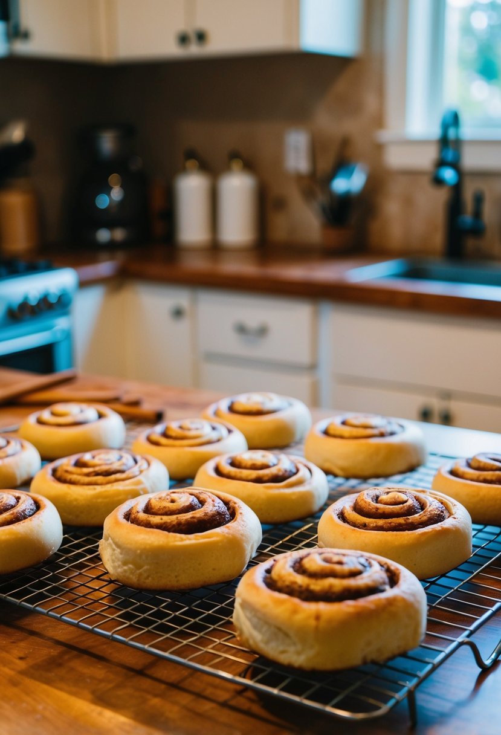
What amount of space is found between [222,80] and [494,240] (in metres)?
1.29

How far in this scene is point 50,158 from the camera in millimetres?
3488

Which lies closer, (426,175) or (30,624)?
(30,624)

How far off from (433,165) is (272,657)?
8.08 feet

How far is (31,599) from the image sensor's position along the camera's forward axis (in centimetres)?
92

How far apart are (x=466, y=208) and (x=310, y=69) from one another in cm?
80

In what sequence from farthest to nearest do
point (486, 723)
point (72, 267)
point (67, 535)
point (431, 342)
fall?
point (72, 267) > point (431, 342) > point (67, 535) > point (486, 723)

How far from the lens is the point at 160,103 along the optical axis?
3.63 m

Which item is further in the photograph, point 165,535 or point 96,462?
point 96,462

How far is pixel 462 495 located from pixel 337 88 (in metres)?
2.39

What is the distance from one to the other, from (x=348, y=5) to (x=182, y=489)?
2341 mm

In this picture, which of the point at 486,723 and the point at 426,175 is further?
the point at 426,175

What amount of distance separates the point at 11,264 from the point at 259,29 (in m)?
1.11

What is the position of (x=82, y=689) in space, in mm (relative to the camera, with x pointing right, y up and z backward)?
(-151, -290, -768)

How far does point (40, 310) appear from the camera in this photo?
8.46 feet

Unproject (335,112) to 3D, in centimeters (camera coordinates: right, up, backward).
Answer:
(32, 94, -316)

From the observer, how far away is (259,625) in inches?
30.2

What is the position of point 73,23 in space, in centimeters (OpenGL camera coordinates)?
(-63, 123, -306)

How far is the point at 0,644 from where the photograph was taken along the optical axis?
0.84 metres

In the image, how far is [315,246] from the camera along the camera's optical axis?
10.7 feet

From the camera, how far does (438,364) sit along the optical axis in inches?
92.9

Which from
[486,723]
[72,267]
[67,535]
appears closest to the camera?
[486,723]

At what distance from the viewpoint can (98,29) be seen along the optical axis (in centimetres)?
316
